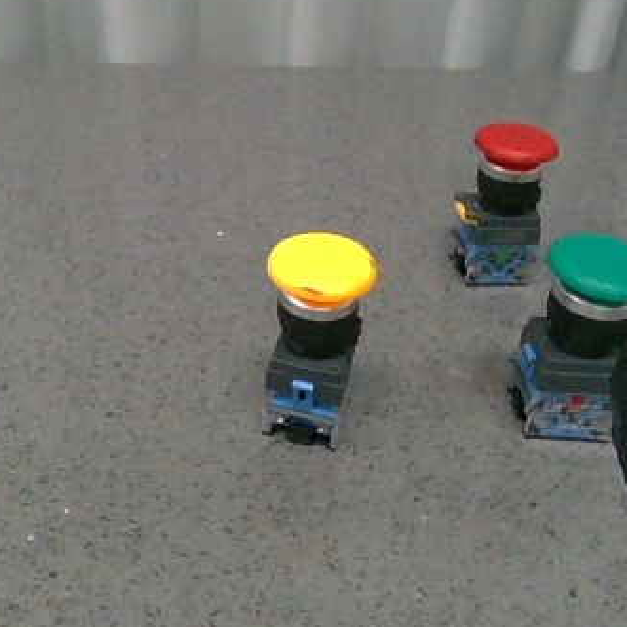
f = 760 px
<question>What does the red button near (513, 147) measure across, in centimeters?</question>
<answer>3.6 cm</answer>
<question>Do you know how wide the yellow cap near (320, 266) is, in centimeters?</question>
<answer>3.8 cm</answer>
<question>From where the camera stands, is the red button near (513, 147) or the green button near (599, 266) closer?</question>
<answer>the green button</answer>
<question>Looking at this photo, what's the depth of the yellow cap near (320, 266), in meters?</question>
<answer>0.263 m</answer>
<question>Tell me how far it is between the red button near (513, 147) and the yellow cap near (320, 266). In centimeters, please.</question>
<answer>13.7 cm</answer>
